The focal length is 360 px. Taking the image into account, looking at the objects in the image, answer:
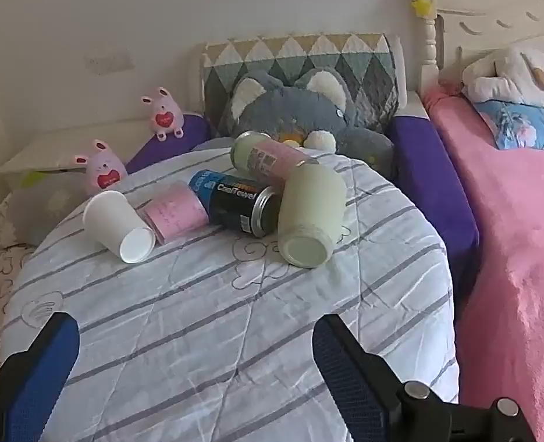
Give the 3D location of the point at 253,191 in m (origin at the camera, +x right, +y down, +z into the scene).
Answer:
(-0.022, -0.034, 0.422)

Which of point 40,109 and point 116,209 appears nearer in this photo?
point 116,209

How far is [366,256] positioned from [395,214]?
0.296 feet

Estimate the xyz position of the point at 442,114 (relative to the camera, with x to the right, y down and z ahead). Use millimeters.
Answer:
(568, -336, 1039)

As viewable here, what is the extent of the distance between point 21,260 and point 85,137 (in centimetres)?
70.5

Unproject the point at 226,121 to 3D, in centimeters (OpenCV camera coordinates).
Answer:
(-14.1, -32.5, 114.4)

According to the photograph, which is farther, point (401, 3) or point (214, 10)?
point (214, 10)

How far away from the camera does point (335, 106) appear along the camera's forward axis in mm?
1037

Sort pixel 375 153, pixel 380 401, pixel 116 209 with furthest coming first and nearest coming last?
pixel 375 153 > pixel 116 209 > pixel 380 401

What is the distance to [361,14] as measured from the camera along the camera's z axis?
111.2cm

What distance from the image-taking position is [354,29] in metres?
1.153

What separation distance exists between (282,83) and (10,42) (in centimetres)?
151.2

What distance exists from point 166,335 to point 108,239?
0.153m

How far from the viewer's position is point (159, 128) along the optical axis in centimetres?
106.4

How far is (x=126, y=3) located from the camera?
1213 millimetres

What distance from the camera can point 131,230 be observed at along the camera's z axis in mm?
402

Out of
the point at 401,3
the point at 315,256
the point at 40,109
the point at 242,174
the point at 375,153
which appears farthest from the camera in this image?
the point at 40,109

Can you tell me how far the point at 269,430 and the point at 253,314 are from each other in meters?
0.125

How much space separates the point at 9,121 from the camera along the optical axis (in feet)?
5.486

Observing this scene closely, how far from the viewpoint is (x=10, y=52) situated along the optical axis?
1.391 m

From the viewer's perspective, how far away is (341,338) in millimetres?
105

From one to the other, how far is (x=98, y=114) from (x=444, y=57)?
1.572 meters

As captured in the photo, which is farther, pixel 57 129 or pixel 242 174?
pixel 57 129
